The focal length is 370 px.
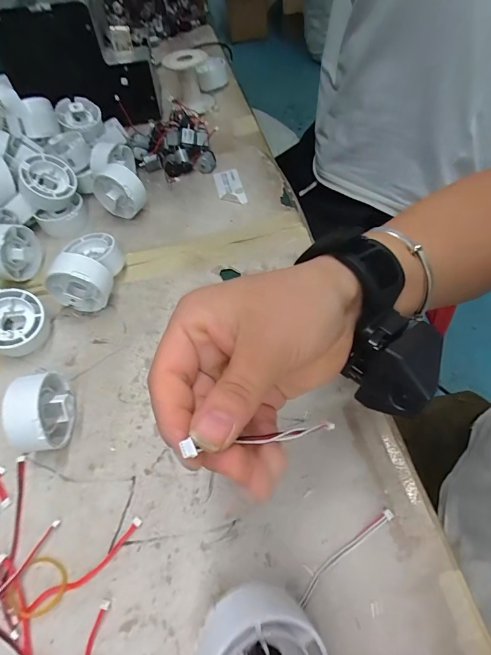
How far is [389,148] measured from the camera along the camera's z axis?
1.759 feet

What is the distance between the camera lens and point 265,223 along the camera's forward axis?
394 mm

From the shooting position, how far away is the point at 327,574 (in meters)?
0.21

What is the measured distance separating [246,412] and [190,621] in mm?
154

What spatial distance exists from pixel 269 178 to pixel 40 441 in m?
0.36

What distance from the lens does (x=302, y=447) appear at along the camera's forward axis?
256mm

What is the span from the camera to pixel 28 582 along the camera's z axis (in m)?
0.23

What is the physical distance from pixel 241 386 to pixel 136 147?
44.9 cm

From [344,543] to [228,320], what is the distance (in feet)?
0.53

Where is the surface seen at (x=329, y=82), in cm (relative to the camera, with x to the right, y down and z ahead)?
(15.1, -44.0, 66.1)

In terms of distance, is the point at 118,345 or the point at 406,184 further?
the point at 406,184

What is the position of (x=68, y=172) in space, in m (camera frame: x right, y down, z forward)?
(-0.197, -0.173, 0.411)

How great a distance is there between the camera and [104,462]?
0.27 meters

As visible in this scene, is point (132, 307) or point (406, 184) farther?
point (406, 184)

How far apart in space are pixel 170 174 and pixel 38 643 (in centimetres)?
45.2

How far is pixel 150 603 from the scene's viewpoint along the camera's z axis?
0.706ft

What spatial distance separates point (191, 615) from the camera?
0.21m

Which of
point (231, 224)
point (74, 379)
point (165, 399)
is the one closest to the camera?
point (165, 399)

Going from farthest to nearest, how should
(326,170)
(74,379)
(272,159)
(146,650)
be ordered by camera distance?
(326,170)
(272,159)
(74,379)
(146,650)

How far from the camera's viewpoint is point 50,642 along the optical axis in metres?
0.21

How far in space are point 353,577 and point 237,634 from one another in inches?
3.73

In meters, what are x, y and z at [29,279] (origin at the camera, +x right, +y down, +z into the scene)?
(-0.222, -0.050, 0.379)

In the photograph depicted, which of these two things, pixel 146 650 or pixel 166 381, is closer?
pixel 166 381
